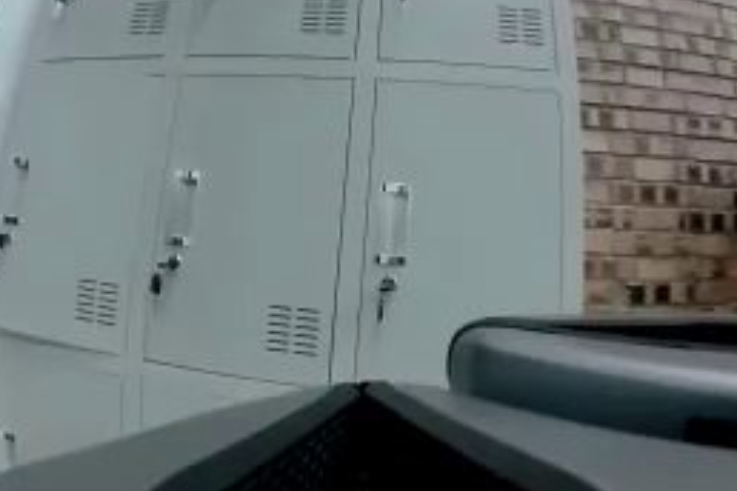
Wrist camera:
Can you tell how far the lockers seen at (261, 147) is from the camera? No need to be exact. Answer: About 58 cm
